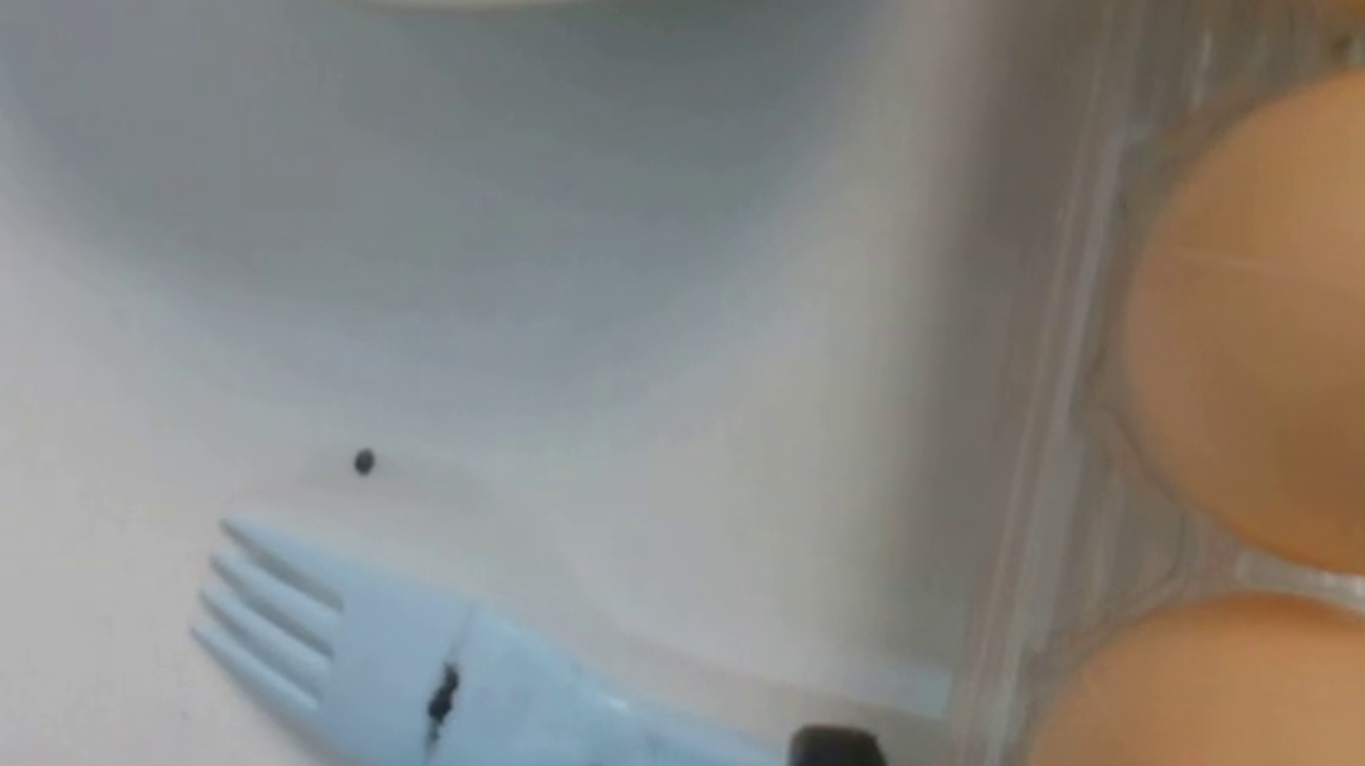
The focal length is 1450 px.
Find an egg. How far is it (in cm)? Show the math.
Pixel: (1323, 349)
Opposite edges: (1324, 82), (1324, 569)
Apparent size = 569 − 82 = 487 px
Physical size ≈ 4.0 cm
Distance = focal length × physical size ÷ apparent size = 1450 × 4.0 ÷ 487 = 11.9 cm
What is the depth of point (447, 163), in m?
0.183
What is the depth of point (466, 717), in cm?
18.4
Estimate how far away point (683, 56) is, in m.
0.175
